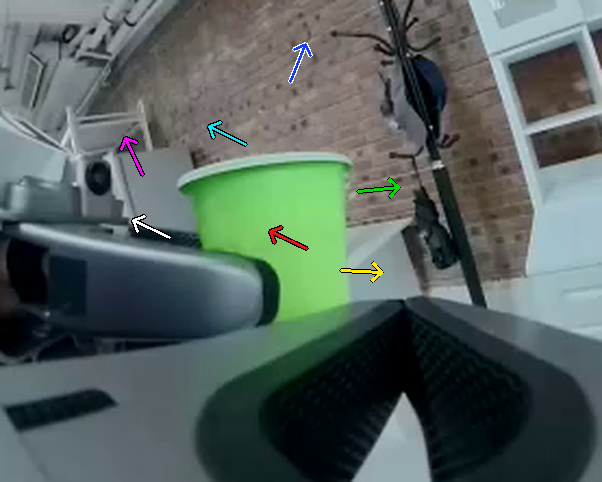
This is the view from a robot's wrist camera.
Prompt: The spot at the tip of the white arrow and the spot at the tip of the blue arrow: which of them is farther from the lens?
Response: the spot at the tip of the white arrow

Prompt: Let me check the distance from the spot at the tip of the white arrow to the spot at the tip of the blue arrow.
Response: 1.49 metres

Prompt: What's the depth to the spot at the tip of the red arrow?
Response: 0.11 metres

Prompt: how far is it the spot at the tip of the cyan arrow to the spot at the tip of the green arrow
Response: 1.43 metres

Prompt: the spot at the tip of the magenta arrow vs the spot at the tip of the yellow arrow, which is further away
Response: the spot at the tip of the magenta arrow

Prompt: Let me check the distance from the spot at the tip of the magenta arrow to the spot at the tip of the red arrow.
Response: 3.52 metres

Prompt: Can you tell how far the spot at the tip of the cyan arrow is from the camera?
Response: 2.22 metres

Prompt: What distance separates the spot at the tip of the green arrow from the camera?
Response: 1.44 metres

